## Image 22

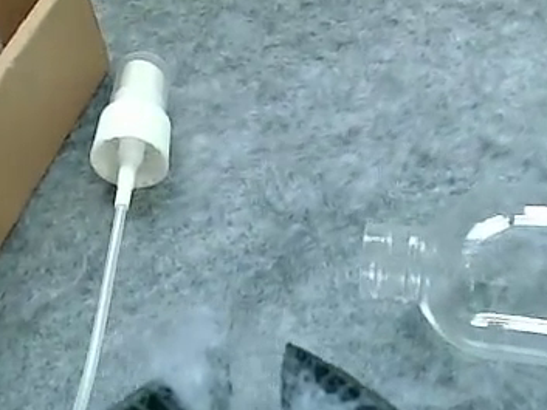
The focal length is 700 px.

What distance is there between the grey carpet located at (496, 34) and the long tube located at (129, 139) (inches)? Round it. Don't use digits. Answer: five inches
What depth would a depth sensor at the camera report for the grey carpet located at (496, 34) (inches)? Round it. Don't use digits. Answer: nine inches
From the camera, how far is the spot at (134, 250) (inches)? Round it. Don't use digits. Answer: eight inches
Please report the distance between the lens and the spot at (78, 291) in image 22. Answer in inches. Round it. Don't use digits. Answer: eight inches
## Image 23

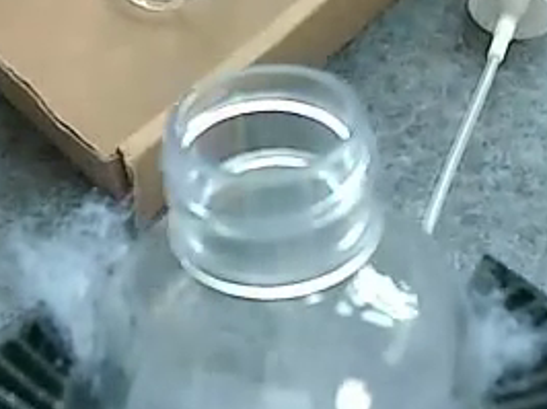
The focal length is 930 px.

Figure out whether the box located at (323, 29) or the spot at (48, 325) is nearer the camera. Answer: the spot at (48, 325)
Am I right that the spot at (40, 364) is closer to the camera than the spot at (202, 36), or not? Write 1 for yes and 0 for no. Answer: 1
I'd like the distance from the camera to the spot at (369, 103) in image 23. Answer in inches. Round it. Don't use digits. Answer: ten inches
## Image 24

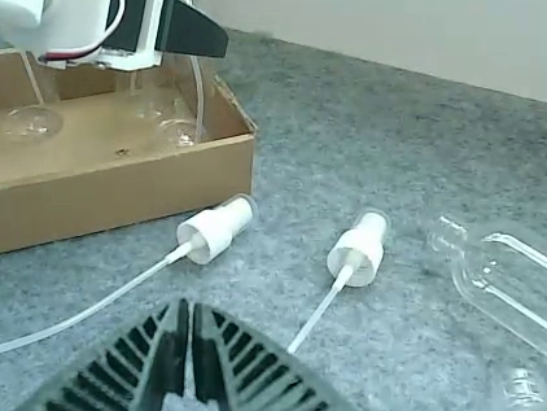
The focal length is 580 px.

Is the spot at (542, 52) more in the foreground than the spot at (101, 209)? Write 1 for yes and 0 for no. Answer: 0
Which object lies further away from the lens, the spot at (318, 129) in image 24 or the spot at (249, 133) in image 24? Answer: the spot at (318, 129) in image 24
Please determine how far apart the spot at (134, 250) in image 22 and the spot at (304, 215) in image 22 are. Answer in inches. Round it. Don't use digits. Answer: two inches
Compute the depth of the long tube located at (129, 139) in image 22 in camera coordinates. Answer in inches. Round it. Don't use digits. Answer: eight inches
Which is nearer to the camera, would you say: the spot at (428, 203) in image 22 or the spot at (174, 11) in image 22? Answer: the spot at (428, 203) in image 22
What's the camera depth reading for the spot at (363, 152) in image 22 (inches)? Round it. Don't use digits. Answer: nine inches
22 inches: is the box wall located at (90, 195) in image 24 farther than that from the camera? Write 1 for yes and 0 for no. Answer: 0
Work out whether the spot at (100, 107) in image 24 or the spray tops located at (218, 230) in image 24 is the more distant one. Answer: the spot at (100, 107) in image 24
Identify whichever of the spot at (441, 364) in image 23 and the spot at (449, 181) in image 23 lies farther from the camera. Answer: the spot at (449, 181) in image 23
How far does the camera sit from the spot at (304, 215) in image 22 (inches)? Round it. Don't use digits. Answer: eight inches
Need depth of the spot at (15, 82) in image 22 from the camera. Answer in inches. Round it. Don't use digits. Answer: eight inches
